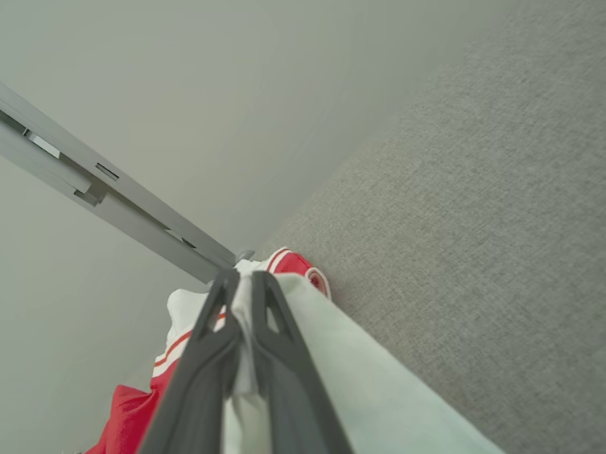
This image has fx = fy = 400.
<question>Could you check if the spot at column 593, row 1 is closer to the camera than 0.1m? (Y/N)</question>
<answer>N.</answer>
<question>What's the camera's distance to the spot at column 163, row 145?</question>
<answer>About 54.6cm.</answer>
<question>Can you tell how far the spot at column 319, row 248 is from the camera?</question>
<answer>About 26.9cm.</answer>
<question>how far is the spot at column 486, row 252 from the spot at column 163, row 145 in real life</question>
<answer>About 47.4cm.</answer>
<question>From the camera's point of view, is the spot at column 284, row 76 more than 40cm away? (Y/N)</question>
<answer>Y.</answer>
